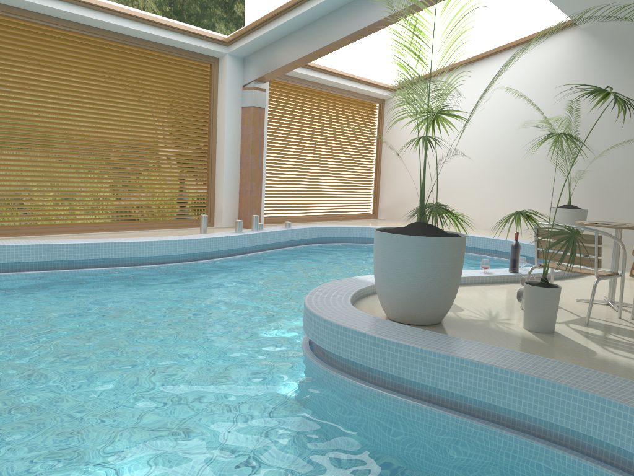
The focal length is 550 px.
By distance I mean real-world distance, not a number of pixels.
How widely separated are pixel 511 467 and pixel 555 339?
143 cm

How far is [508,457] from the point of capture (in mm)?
2583

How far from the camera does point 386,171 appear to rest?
1389cm

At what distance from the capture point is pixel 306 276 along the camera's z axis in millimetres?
7002

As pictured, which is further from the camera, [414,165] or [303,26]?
[414,165]

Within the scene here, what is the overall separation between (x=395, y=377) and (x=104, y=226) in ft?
21.0

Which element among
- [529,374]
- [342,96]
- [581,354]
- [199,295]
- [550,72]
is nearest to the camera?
[529,374]

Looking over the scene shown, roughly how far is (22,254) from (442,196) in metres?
9.25

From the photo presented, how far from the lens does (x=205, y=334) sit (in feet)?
14.0

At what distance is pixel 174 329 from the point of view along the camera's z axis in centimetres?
439

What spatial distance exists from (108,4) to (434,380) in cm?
719

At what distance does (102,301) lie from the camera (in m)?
5.17

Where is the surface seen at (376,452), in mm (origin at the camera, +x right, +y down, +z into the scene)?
(277, 1001, 2569)

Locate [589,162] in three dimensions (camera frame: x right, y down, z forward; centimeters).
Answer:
(537, -150, 1084)

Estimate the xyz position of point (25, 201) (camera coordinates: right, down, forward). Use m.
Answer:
(-4.12, -0.51, 7.75)

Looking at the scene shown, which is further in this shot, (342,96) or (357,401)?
(342,96)

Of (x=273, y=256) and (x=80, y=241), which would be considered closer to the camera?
(x=80, y=241)

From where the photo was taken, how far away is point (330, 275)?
713 centimetres

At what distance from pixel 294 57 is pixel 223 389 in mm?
7021

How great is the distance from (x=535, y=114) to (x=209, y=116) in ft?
22.0

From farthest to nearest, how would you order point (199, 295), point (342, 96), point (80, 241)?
point (342, 96)
point (80, 241)
point (199, 295)

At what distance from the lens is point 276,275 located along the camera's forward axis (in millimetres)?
6945

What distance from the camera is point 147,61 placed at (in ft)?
29.2
